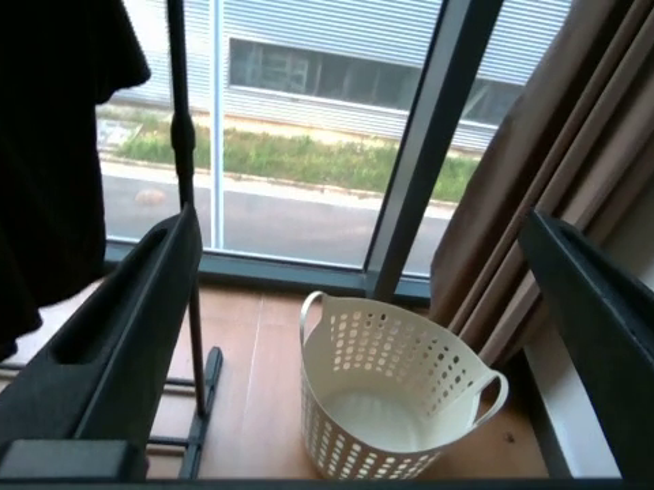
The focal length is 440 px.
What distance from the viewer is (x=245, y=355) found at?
1.28m

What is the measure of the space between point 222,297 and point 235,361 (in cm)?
24.6

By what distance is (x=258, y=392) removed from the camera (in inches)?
47.15

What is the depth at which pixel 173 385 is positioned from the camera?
1178 mm

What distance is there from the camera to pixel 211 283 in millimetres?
1452

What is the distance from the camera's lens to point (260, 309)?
141.9cm

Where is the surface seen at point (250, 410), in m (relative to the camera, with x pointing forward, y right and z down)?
(1.156, -0.207, 0.439)

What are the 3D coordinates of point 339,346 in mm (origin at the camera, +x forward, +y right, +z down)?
(1167, 31, 271)

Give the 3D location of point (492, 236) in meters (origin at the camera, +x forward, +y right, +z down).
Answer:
(1.160, 0.434, -0.023)

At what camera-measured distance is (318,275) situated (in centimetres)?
152.6

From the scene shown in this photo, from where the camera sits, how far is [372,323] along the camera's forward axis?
112.1 cm

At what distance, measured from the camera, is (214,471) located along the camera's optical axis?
1028 millimetres

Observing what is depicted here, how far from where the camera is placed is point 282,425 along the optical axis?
1.14m
